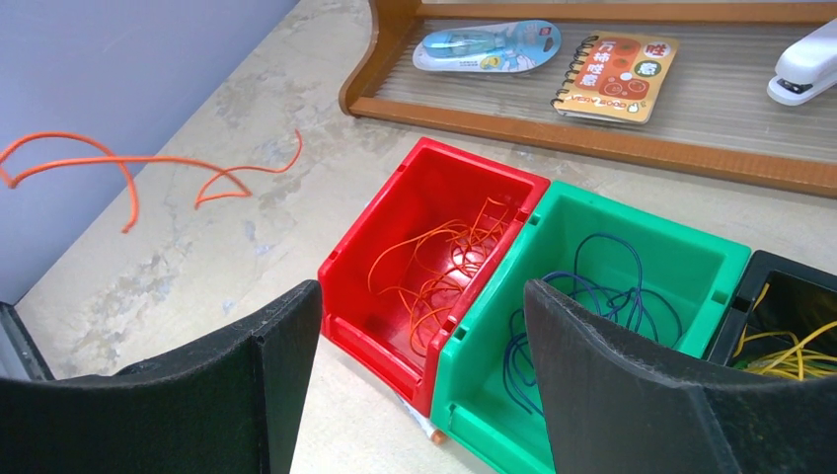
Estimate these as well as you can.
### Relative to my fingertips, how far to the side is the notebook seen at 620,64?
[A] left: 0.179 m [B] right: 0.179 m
B

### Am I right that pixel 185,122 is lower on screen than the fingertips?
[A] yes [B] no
B

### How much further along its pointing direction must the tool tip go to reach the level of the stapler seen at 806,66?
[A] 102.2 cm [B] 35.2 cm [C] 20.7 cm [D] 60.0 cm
C

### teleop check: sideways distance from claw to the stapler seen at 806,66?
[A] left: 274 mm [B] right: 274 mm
B

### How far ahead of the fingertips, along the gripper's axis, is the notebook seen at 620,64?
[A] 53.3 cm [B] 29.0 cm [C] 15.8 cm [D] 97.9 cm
B

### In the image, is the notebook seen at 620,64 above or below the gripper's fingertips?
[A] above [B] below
A

